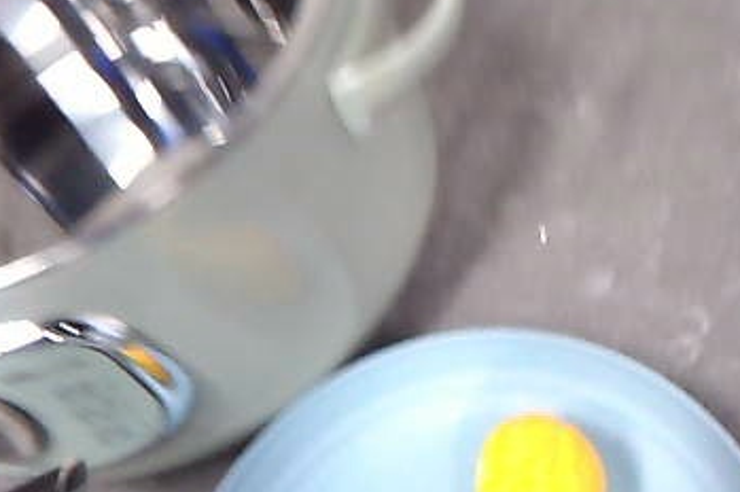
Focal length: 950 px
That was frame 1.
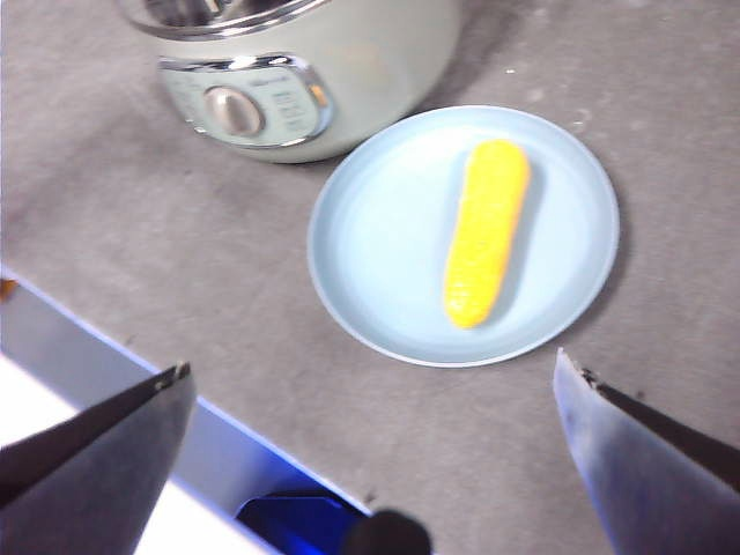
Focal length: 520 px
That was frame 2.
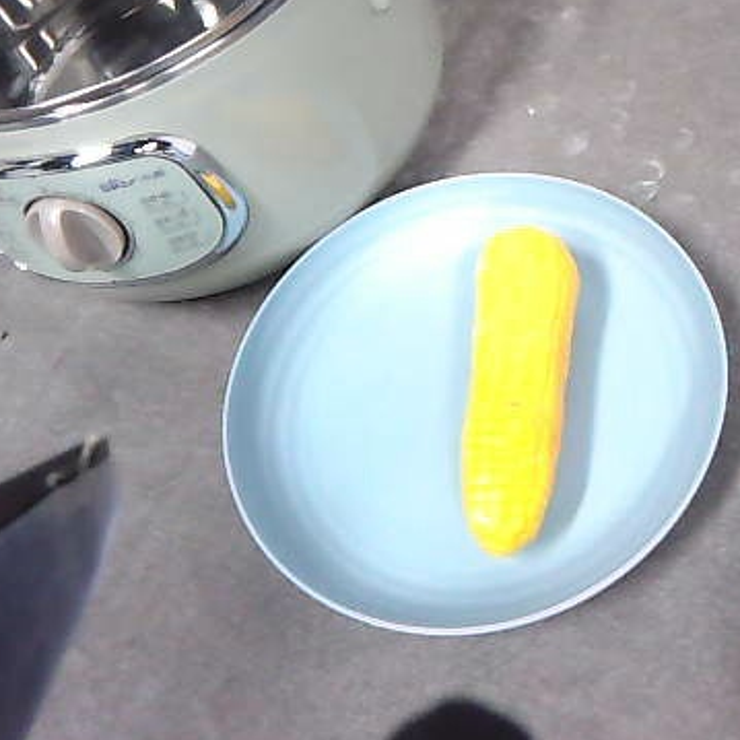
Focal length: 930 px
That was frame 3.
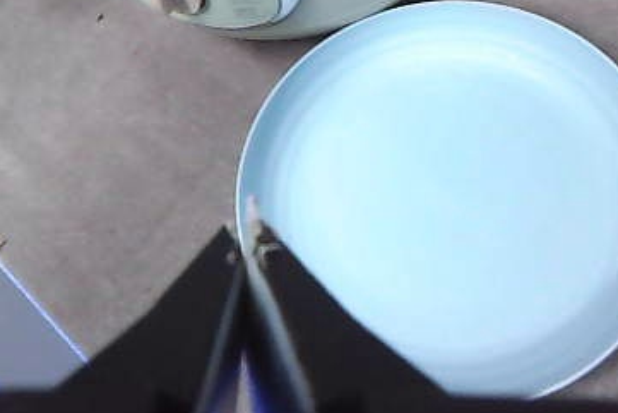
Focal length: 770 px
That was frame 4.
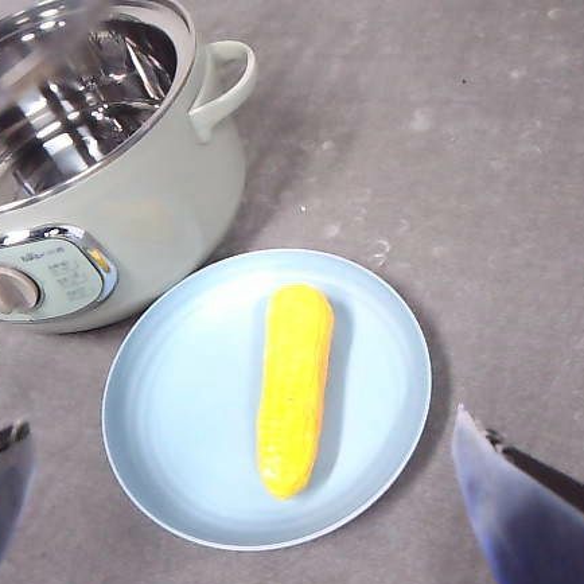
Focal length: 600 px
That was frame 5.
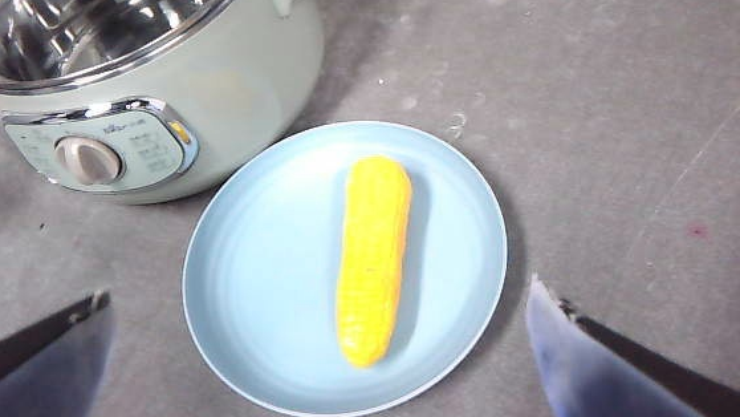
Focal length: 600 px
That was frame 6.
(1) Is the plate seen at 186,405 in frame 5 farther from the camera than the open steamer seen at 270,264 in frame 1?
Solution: Yes
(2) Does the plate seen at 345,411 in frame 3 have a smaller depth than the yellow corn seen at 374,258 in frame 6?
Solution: No
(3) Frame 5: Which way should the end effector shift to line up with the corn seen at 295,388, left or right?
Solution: Right
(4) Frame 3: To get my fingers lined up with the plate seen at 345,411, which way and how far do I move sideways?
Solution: Left 1.6in
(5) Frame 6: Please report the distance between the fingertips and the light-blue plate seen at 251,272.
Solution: Approximately 10.4in
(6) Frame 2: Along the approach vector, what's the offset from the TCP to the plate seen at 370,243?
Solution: Approximately 9.5in
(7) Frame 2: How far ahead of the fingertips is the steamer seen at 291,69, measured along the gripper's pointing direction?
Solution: Approximately 9.2in
